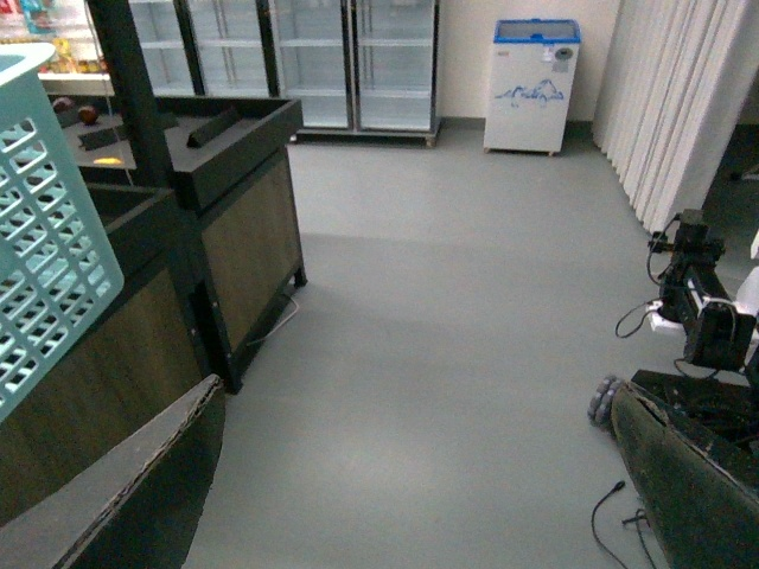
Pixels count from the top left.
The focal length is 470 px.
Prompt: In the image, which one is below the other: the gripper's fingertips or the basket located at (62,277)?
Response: the gripper's fingertips

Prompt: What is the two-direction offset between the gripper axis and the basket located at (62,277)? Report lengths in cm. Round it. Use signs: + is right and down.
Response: (-23, 9)

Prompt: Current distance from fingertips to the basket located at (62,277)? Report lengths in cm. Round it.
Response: 33

